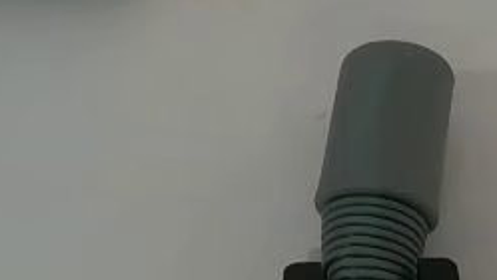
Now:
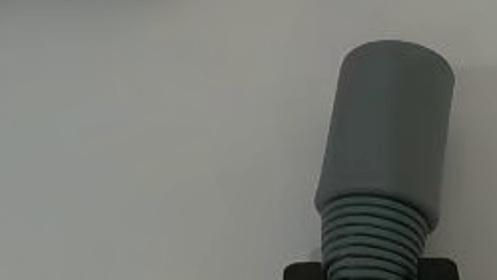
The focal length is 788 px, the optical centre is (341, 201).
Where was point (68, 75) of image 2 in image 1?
[26, 93]
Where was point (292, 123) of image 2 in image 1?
[250, 135]
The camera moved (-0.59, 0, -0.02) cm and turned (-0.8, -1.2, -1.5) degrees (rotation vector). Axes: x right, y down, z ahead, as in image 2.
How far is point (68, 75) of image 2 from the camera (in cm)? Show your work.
Same point in image 1: (26, 93)
Lens distortion: small
Corrected for the turn = (26, 93) rotated by (0.8, 1.2, 1.5) degrees = (47, 75)
Parallax in x = 47 - 68 = -21 px
Pixels from centre = 47 - 341 = -294 px
Depth = (focal length × move right - pixels from centre × move ahead) / parallax = (788 × (-0.59) - (-294) × (-0.02)) / (-21) = (-464.92 - 5.88) / (-21) = -470.8 / (-21) = 22.4 cm
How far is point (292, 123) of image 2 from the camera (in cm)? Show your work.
Same point in image 1: (250, 135)
Lens distortion: small
Corrected for the turn = (250, 135) rotated by (0.8, 1.2, 1.5) degrees = (268, 122)
Parallax in x = 268 - 292 = -24 px
Pixels from centre = 268 - 341 = -73 px
Depth = (focal length × move right - pixels from centre × move ahead) / parallax = (788 × (-0.59) - (-73) × (-0.02)) / (-24) = (-464.92 - 1.46) / (-24) = -466.38 / (-24) = 19.4 cm
